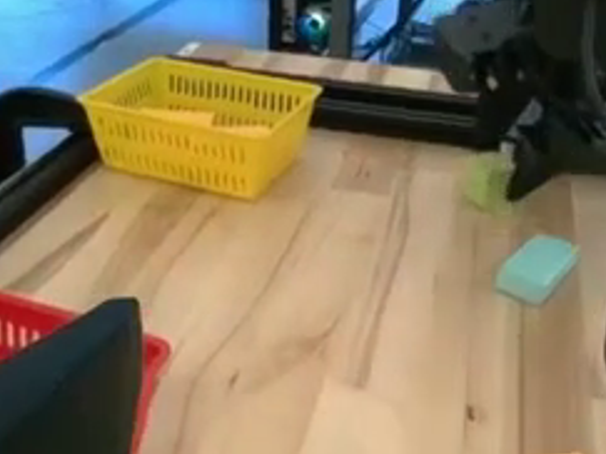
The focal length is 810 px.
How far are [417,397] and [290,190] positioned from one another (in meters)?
0.23

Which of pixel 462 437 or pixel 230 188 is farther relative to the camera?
pixel 230 188

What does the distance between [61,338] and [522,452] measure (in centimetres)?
32.9

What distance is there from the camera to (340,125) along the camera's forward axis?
70.0cm

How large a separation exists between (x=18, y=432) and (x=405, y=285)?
43.1 cm

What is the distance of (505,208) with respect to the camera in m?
0.58

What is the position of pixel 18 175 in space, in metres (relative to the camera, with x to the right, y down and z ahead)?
(-0.196, -0.035, 0.554)

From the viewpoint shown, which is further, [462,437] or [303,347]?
[303,347]

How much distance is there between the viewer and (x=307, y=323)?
0.46m

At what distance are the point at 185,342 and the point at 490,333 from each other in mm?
169

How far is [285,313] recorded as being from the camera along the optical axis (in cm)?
46.5

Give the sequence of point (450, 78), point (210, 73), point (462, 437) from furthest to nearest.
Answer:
point (210, 73)
point (450, 78)
point (462, 437)

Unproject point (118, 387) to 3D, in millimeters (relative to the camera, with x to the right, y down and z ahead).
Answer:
(-22, 19, 96)

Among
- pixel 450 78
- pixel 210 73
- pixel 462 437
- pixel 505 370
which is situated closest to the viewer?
pixel 462 437

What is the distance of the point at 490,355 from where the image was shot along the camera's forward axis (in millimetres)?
439

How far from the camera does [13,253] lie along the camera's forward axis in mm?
507

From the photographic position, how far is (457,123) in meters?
0.68

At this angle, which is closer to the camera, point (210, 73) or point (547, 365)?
point (547, 365)

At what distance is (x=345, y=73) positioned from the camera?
32.16 inches

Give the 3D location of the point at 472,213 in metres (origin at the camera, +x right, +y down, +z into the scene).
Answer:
(0.121, -0.010, 0.577)

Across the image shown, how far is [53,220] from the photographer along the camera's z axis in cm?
54.4

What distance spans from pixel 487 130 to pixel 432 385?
0.25 meters

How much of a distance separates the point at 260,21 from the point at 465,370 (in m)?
3.45
